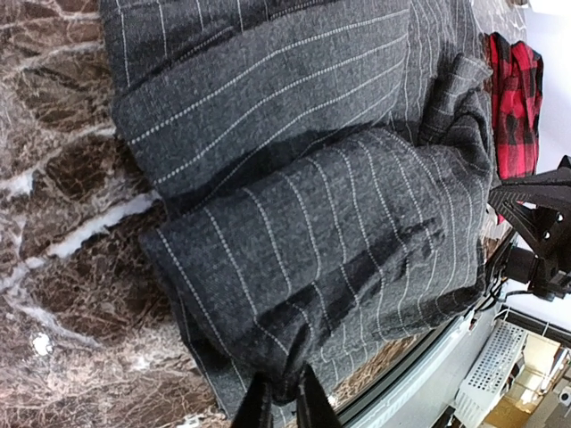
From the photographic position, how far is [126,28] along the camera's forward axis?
2.60 inches

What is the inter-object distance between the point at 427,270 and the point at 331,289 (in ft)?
0.169

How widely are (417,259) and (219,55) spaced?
9.4cm

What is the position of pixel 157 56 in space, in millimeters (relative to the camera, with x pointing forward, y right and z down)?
(71, -33, -43)

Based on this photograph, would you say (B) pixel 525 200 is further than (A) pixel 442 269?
Yes

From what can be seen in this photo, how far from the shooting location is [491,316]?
585 mm

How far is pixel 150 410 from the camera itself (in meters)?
0.113

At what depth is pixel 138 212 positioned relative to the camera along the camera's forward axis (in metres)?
0.095

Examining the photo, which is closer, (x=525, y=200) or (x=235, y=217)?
(x=235, y=217)

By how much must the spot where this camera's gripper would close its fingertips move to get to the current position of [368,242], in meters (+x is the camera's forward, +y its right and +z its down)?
(0.003, 0.027, -0.045)

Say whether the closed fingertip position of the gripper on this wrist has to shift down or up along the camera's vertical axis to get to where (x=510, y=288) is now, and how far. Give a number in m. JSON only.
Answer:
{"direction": "down", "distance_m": 0.093}

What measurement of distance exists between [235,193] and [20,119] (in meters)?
0.069

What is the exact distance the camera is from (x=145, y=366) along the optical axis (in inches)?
4.24

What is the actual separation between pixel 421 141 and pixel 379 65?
7.4 cm

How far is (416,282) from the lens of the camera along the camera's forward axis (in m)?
0.115

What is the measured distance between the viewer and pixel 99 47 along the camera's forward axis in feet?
0.240

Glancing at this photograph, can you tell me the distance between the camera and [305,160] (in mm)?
84

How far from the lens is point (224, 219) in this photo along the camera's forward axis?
70mm

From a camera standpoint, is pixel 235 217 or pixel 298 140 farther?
pixel 298 140

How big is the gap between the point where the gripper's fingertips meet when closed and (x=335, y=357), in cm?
4.5

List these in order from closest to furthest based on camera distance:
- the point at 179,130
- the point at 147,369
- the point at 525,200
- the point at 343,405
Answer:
the point at 179,130, the point at 147,369, the point at 525,200, the point at 343,405

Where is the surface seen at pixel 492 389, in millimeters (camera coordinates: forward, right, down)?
(538, 529, 428)

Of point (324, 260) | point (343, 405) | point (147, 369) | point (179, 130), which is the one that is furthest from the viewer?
point (343, 405)

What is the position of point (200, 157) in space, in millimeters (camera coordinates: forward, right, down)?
(71, -18, -14)

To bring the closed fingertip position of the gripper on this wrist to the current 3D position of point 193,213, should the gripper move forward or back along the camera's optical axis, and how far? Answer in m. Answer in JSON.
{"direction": "back", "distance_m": 0.024}

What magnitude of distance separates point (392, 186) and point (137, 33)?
9.2cm

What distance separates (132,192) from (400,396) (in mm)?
351
